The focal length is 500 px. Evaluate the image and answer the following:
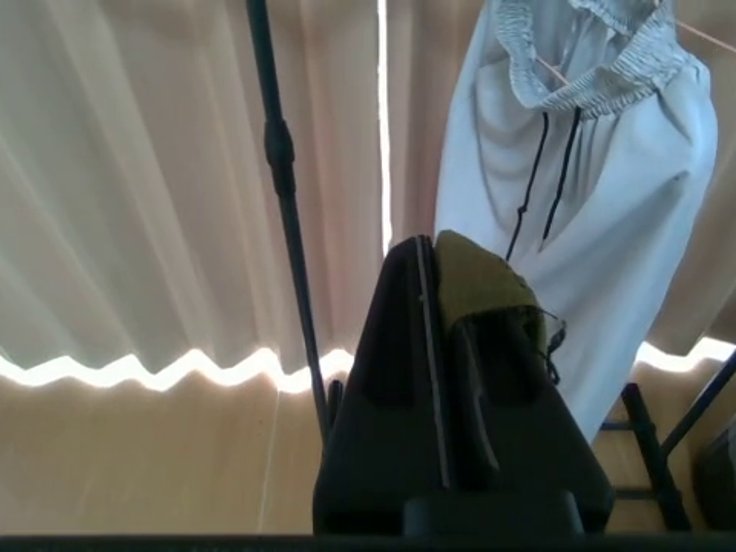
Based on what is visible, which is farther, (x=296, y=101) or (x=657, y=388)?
(x=657, y=388)

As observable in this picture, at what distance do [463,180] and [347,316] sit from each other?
603 mm

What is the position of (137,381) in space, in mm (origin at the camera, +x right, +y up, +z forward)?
(-604, -276, 1340)

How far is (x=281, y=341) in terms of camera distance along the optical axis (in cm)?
124.4

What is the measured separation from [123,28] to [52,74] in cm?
16.9

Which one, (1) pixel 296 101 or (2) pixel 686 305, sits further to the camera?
(2) pixel 686 305

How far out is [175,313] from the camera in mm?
1230

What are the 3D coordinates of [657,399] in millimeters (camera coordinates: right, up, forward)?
(742, -317, 1233)

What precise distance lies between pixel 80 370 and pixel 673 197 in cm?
141.9

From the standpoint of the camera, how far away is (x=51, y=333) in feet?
4.129

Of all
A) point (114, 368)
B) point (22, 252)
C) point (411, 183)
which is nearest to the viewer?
point (411, 183)

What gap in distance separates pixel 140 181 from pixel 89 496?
724mm

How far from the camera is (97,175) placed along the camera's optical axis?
3.077 feet

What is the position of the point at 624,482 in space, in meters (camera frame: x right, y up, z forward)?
(0.587, -0.471, 1.100)

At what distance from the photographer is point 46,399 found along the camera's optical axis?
1.316 m

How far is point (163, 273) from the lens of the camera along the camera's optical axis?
1137 mm

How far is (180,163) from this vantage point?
893 millimetres

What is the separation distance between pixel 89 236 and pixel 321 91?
1.818 ft

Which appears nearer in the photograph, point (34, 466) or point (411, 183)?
point (411, 183)

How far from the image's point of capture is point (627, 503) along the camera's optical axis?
1067 millimetres

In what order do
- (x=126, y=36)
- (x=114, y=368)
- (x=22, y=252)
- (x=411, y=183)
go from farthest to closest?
(x=114, y=368), (x=22, y=252), (x=411, y=183), (x=126, y=36)

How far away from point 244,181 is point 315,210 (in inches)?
6.13

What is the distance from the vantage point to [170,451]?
47.20 inches
